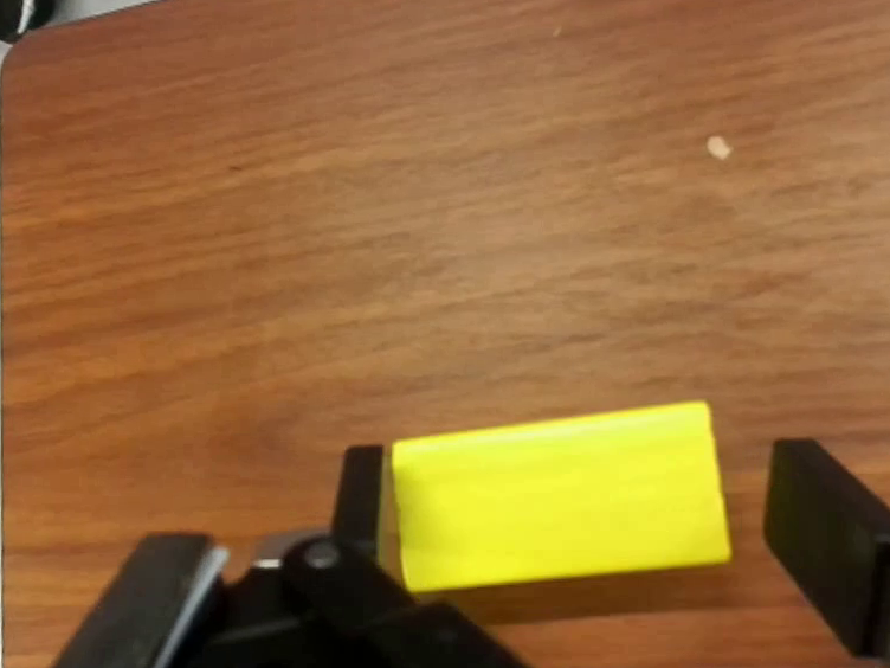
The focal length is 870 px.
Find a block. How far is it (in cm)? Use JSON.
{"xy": [562, 501], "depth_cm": 16.8}
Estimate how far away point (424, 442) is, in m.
0.174
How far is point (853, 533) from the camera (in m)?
0.135
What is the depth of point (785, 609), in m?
0.182
